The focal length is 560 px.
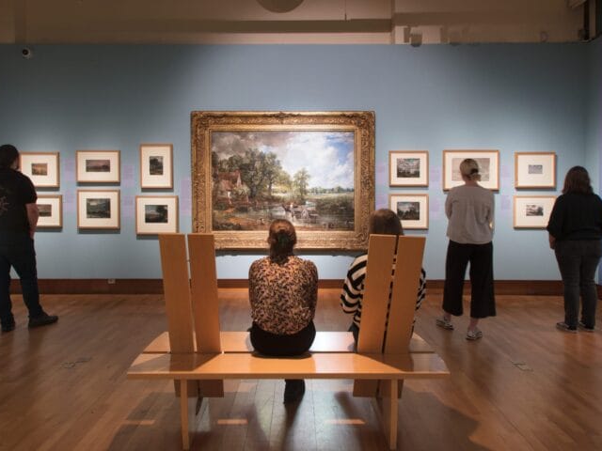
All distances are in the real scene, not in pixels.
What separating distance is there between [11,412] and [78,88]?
7.70m

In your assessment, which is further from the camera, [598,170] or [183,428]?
[598,170]

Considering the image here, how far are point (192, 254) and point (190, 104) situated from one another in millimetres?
7312

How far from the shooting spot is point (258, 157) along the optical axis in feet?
35.9

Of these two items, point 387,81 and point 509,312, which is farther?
point 387,81

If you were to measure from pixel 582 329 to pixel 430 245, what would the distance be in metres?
3.49

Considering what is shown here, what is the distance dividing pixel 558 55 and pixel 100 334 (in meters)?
9.69

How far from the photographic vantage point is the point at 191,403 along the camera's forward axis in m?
4.97

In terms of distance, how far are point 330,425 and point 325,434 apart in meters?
0.19

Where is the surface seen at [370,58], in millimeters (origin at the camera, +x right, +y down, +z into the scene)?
(1342, -3247, 10900)

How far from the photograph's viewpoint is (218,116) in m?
10.8

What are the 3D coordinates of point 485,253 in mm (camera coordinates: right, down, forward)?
(2415, 363, 7369)

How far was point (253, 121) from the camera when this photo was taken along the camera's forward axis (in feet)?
35.7

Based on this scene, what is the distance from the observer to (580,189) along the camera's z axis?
25.1 feet

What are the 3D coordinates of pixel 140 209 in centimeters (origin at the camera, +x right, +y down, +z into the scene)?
(-316, -31, 1090)

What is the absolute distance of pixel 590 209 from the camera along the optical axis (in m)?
7.63

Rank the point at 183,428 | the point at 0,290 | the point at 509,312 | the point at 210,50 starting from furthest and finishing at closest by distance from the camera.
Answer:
the point at 210,50 → the point at 509,312 → the point at 0,290 → the point at 183,428

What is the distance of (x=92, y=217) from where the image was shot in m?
10.9

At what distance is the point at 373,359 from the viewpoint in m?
4.39

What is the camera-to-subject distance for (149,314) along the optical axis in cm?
904

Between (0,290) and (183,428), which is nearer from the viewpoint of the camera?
(183,428)

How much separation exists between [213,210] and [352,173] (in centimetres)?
281

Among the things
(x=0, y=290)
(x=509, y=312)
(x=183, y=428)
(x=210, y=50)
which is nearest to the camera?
(x=183, y=428)
